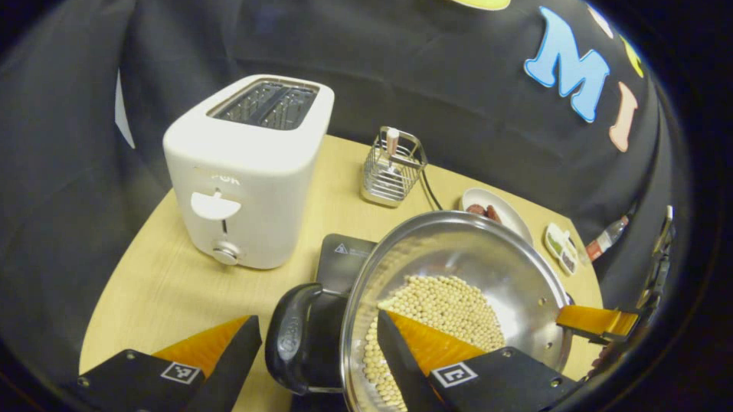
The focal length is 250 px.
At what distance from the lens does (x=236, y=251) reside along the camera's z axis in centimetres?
21.6

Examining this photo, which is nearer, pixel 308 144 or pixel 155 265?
pixel 308 144

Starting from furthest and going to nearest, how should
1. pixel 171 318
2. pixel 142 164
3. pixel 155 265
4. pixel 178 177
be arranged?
pixel 142 164
pixel 155 265
pixel 171 318
pixel 178 177

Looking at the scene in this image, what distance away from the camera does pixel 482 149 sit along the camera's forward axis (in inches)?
24.03

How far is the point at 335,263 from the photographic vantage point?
252 millimetres

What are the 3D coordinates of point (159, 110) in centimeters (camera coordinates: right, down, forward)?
(-52.7, -29.4, 42.3)

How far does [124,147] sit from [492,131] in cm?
101.2

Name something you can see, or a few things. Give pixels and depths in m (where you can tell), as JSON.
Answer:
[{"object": "small wire basket", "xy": [391, 171]}, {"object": "white two-slot toaster", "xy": [249, 167], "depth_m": 0.149}]

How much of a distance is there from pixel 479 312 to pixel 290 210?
0.267 meters

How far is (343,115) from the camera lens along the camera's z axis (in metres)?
0.529

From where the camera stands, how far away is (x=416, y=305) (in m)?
0.241

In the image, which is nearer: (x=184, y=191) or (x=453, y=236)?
(x=184, y=191)

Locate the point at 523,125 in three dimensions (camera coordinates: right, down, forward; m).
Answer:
(0.452, -0.244, 0.547)

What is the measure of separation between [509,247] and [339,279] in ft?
0.725

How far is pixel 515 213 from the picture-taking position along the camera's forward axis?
1.778 ft

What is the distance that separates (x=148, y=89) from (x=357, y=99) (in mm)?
547

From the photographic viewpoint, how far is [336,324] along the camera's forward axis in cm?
19.9

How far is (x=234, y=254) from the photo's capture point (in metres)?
0.217
